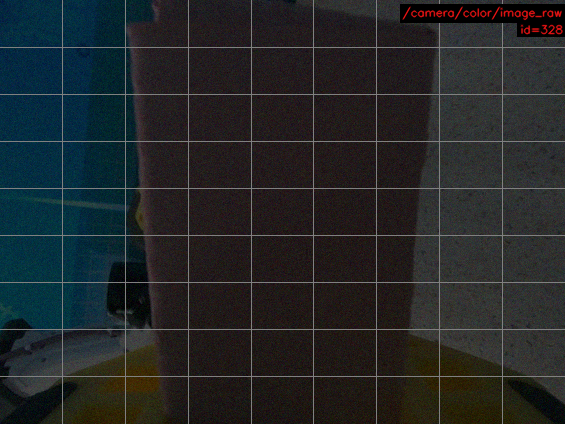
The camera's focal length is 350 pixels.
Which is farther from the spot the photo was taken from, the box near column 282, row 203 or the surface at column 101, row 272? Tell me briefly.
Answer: the surface at column 101, row 272
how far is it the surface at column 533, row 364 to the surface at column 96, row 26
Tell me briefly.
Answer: Around 0.902 meters, point to point.
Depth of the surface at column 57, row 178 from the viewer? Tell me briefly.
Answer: Around 0.736 meters.
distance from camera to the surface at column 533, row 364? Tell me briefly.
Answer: Looks like 0.207 meters.
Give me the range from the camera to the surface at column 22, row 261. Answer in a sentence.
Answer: It's roughly 0.727 meters from the lens.
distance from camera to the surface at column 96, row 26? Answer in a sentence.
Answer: I'd estimate 0.726 meters.
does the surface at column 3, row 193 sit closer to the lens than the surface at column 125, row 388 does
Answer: no
